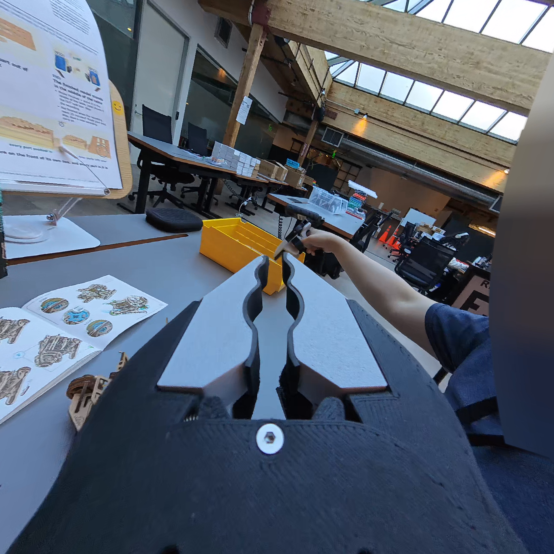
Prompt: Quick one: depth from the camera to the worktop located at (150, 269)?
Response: It's about 0.55 m away.

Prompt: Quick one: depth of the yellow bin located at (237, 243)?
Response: It's about 0.65 m away.

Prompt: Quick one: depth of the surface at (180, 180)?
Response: It's about 2.85 m away.

